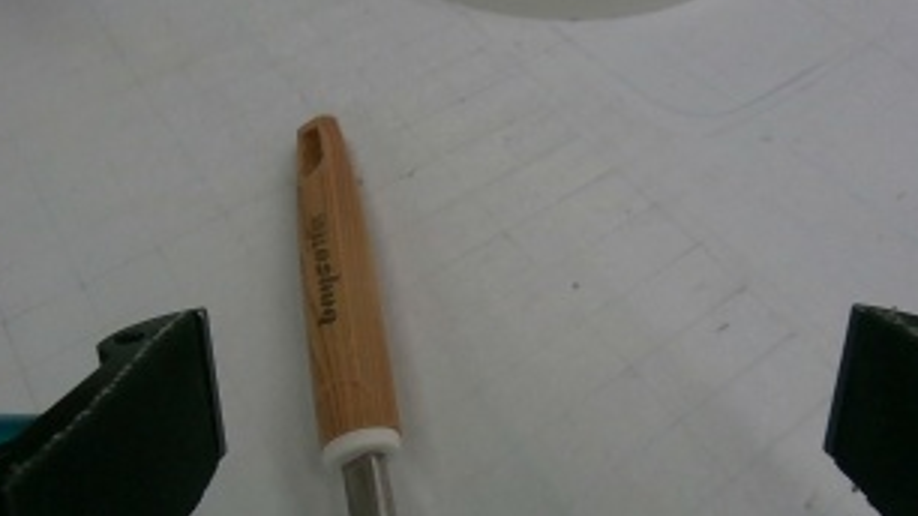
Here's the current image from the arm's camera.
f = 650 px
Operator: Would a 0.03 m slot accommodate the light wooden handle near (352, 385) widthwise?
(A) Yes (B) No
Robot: A
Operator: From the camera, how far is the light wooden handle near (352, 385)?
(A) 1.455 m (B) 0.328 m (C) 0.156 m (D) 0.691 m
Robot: C
